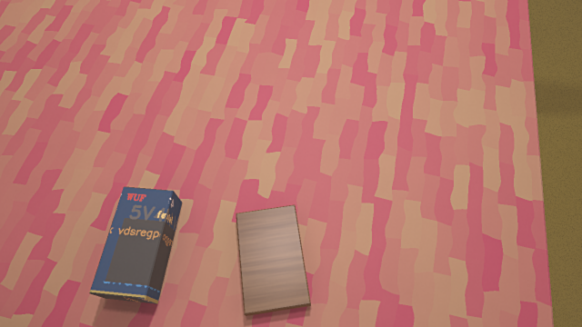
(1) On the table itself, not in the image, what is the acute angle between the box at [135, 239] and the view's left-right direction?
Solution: 84 degrees
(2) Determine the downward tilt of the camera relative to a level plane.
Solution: 63 degrees
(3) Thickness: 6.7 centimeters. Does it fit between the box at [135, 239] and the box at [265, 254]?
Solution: No
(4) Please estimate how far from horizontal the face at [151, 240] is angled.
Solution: 0 degrees
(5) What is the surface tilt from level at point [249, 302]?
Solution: 1 degree
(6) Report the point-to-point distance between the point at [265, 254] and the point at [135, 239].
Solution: 8.4 centimeters
